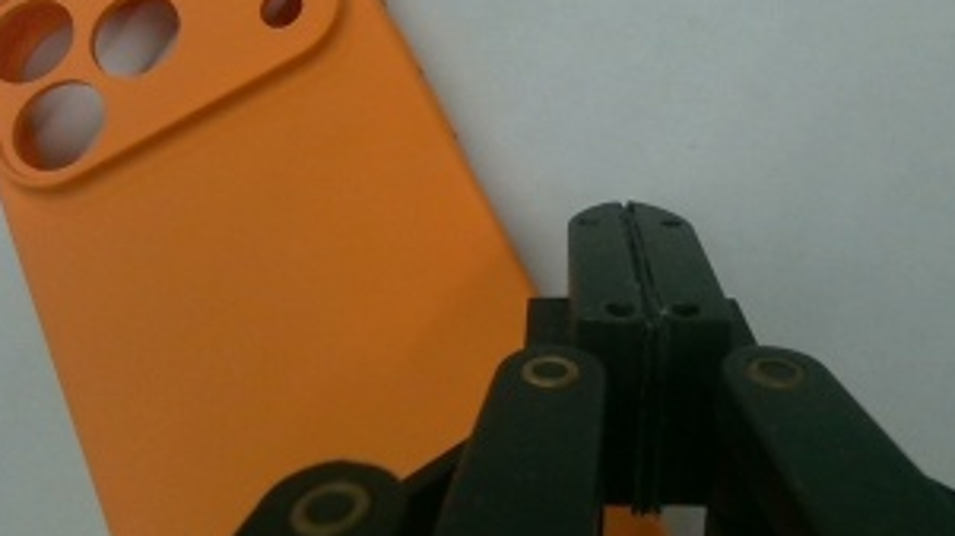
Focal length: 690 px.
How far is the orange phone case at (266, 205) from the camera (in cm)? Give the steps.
Physical size ≈ 7.5 cm
Endpoints: (42, 323), (441, 115)
Size in pixels = sqrt((441 - 42)^2 + (323 - 115)^2) = 450 px
Distance from the camera = focal length * physical size / size in pixels = 690 * 7.5 / 450 = 11.5 cm
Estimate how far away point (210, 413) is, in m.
0.108
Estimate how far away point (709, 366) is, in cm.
7.0
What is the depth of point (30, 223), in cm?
11.8
